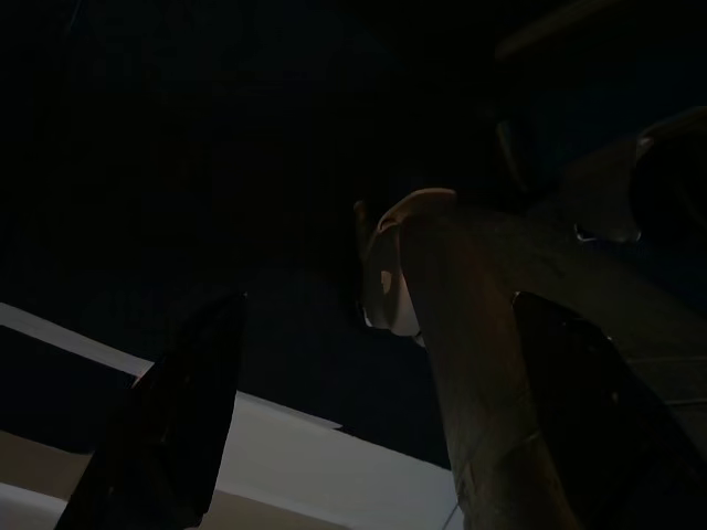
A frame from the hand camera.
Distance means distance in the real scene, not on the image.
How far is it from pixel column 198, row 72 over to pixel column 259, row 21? About 10.1 cm
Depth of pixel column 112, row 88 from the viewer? About 55.5 cm
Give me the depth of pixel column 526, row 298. About 11.2 cm
